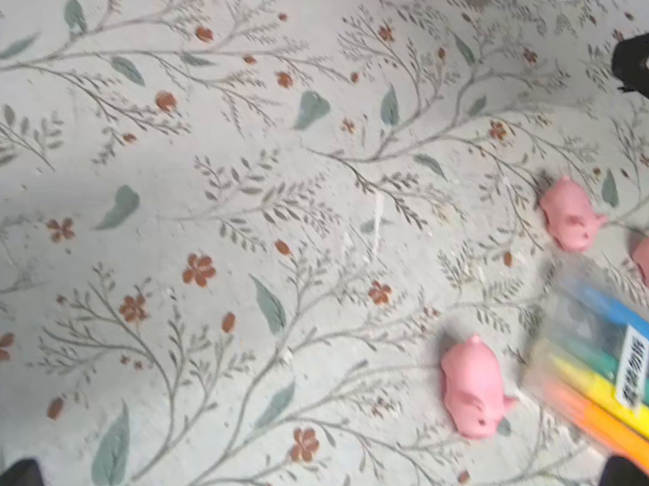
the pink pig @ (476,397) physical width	0.03 metres.
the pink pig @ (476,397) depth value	0.29 metres.
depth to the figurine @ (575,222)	0.37 metres.
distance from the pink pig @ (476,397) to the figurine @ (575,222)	0.14 metres.
